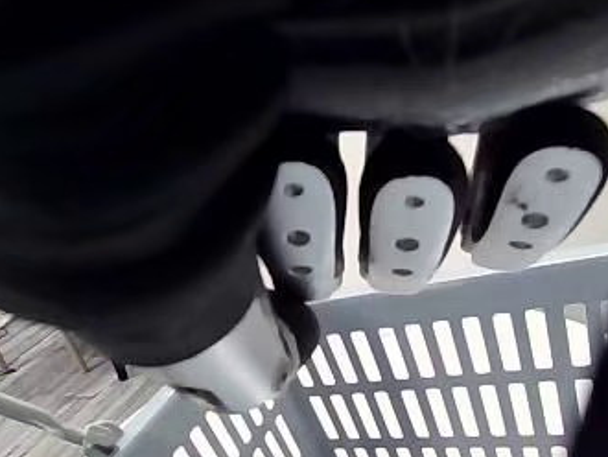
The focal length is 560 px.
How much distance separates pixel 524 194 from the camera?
0.088 metres

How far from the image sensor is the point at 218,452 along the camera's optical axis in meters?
0.260

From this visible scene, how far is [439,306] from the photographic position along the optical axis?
0.916ft

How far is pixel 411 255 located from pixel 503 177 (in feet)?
0.078

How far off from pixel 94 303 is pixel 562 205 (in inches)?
2.84

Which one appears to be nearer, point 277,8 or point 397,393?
point 277,8

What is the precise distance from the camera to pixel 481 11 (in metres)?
0.063

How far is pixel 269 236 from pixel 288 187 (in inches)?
0.42

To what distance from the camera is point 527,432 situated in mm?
287

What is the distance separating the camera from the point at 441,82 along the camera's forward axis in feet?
0.231

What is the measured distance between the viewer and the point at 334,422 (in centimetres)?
33.1

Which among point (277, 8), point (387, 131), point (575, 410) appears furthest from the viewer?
point (575, 410)

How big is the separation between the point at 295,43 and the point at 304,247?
0.039 m

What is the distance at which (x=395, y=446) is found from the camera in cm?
32.4

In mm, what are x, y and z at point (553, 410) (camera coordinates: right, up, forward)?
(128, -93, 276)

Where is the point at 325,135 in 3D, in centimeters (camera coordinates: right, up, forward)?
(0.3, 1.2, 7.9)

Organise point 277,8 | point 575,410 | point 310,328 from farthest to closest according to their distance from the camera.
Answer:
point 575,410
point 310,328
point 277,8

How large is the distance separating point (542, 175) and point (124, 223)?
0.060 metres

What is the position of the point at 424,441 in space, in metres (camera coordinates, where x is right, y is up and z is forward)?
(0.071, -0.125, 0.314)

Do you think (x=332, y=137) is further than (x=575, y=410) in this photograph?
No

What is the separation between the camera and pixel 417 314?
284mm

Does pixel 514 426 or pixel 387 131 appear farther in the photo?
pixel 514 426
